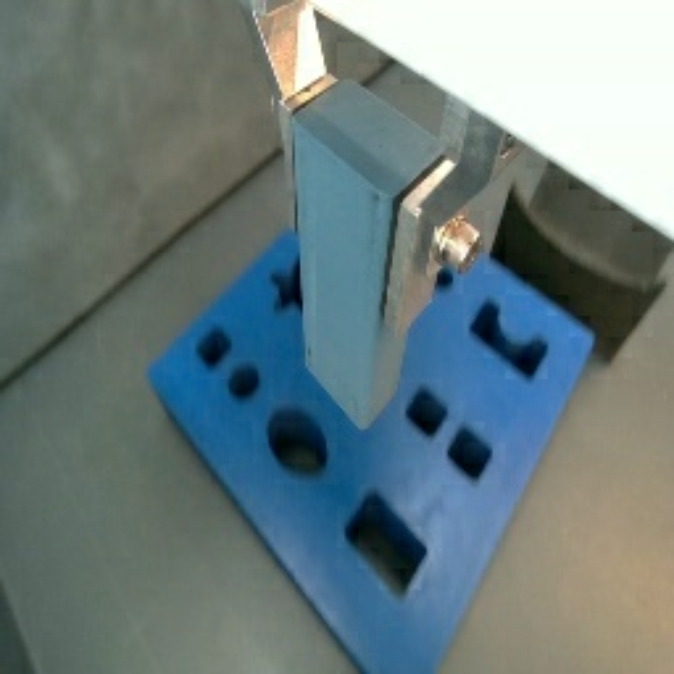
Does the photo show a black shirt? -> no
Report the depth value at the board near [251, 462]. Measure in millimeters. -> ~259 mm
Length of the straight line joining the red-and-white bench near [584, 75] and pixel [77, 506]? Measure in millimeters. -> can't see any red-and-white bench
